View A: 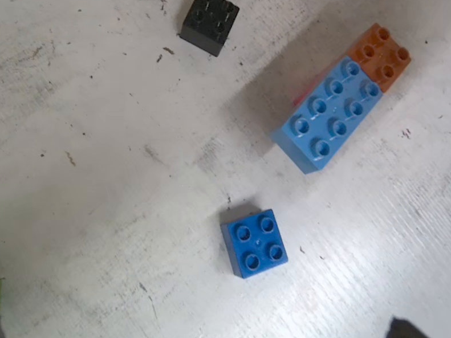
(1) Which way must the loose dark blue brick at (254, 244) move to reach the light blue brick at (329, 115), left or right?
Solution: right
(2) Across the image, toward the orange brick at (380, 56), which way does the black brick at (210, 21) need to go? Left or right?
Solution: right
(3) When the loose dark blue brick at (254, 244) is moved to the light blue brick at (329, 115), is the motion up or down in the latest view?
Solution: up
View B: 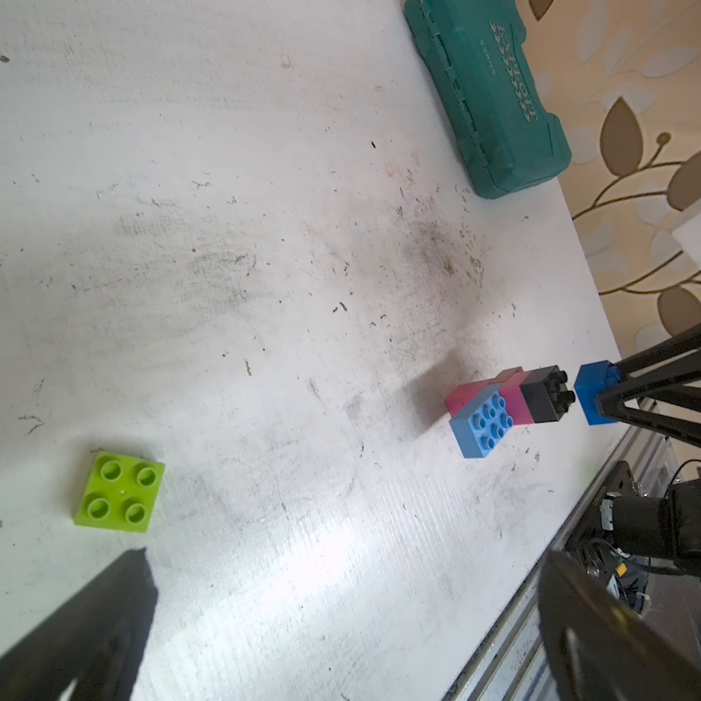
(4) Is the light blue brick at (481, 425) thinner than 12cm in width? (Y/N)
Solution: Y.
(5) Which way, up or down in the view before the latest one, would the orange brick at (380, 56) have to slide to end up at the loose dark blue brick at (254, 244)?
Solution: down
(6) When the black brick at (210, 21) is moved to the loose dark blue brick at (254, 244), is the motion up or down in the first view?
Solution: down
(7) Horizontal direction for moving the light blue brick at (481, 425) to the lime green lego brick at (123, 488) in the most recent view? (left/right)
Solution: left
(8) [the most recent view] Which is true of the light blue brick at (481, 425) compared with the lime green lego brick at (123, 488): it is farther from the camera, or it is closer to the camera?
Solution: farther
